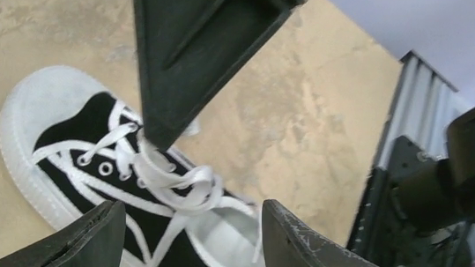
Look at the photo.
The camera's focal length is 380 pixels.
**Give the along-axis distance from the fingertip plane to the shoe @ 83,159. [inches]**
Approximately 3.0 in.

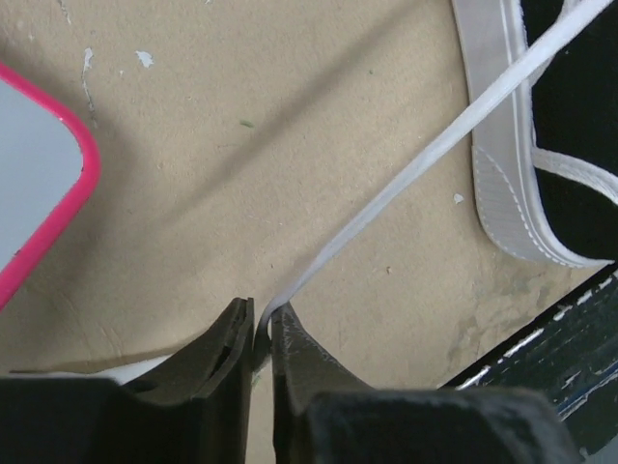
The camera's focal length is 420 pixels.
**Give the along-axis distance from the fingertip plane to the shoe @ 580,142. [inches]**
Approximately 2.0 in.

